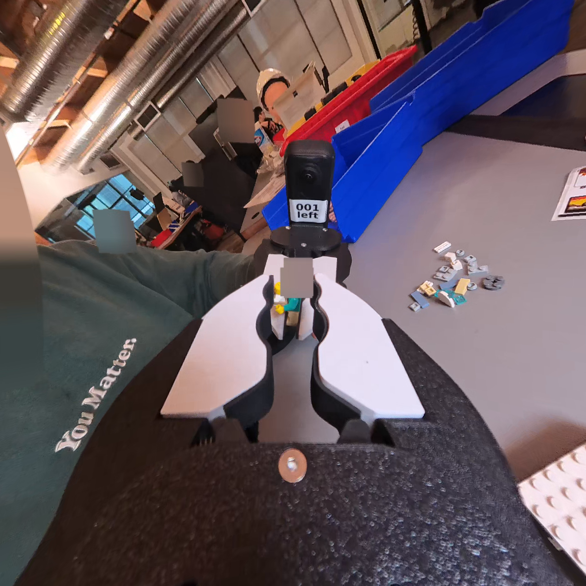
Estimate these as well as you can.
**What's the depth of pixel <144, 95> in this frame in centimeters?**
449

**What's the depth of pixel <60, 100> in this frame in centimeters?**
330

**What's the depth of pixel <410, 474> in this frame in centimeters?**
5

**What's the depth of pixel <79, 214> in this frame in centimeters?**
499

